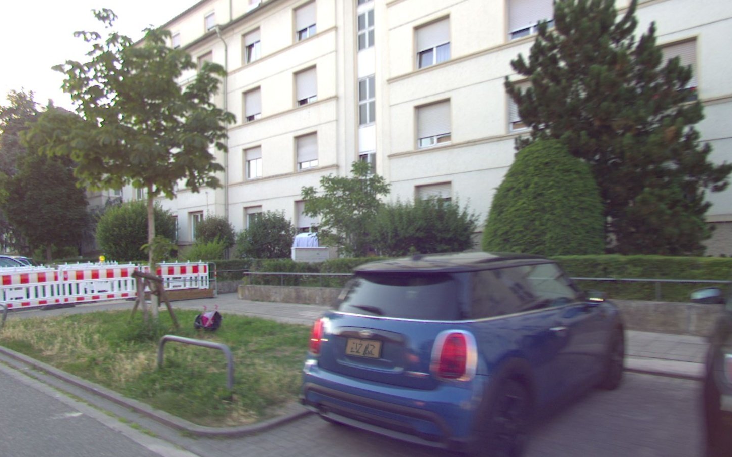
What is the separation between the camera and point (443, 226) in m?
13.9

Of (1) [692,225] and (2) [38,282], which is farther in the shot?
(2) [38,282]

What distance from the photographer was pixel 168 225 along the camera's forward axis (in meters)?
27.5

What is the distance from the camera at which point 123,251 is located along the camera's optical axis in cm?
2609

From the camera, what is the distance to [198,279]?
16283 millimetres

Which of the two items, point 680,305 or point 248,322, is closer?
point 680,305

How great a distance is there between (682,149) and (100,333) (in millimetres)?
11739

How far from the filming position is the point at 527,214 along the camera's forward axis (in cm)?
1073

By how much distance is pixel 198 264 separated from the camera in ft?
53.3

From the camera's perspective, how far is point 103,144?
26.2 ft

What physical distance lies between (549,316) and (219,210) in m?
25.5

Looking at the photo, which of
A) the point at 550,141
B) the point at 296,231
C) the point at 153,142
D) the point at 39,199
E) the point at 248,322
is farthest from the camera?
the point at 39,199

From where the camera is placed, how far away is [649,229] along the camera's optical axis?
12.2 meters

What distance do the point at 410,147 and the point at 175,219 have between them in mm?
14890

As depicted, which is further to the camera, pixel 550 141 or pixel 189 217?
pixel 189 217

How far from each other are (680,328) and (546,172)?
4.17 meters

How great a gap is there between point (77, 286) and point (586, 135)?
15356 mm

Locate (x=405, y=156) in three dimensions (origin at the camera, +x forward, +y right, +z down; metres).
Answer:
(19.80, 1.51, -2.72)

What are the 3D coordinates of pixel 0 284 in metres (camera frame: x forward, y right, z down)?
(12.72, -9.49, 1.41)

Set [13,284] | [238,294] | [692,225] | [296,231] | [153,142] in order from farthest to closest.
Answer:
[296,231]
[238,294]
[13,284]
[692,225]
[153,142]

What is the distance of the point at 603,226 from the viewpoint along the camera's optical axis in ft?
34.5

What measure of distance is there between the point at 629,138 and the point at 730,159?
92.2 inches

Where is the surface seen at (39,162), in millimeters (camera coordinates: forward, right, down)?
(33181, -21881, -4279)
